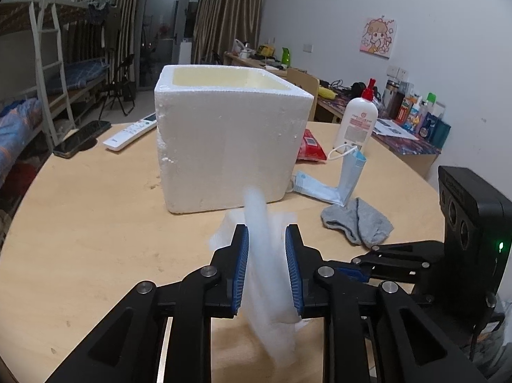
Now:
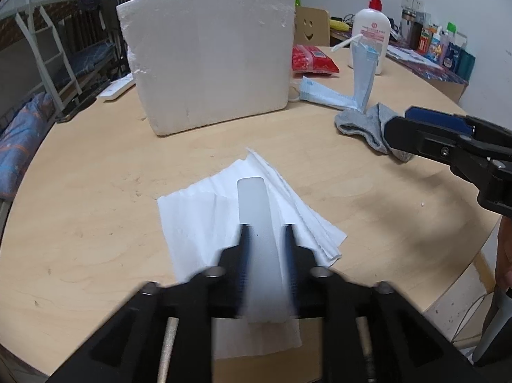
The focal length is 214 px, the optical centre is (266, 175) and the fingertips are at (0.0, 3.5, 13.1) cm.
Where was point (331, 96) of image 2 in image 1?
[320, 190]
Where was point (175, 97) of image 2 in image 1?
[194, 187]
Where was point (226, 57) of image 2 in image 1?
[243, 160]
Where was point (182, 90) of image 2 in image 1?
[201, 182]
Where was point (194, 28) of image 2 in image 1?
[222, 132]
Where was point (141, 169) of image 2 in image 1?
[159, 246]
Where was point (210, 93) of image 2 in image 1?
[223, 187]
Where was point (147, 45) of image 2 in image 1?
[179, 137]
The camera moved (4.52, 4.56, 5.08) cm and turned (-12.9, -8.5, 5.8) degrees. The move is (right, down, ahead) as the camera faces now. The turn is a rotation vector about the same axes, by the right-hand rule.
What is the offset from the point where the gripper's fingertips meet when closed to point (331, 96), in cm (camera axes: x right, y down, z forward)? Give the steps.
Same point in image 1: (320, 190)
Lens distortion: too large to triangulate
Depth by eye ≈ 26.5 cm
Right of the camera ≈ 8.8 cm
Down from the camera ≈ -10.7 cm
From the fingertips = (right, down, depth) - fingertips = (8.8, -10.7, 26.5) - (0.0, 3.5, 13.1) = (8.8, -14.2, 13.4) cm
Between the fingers? no
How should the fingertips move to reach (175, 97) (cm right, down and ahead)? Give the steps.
Same point in image 1: (194, 187)
Lens distortion: too large to triangulate
Depth by eye ≈ 19.6 cm
Right of the camera ≈ -9.4 cm
Down from the camera ≈ -8.1 cm
From the fingertips = (right, down, depth) - fingertips = (-9.4, -8.1, 19.6) - (0.0, 3.5, 13.1) = (-9.4, -11.6, 6.5) cm
Between the fingers? no
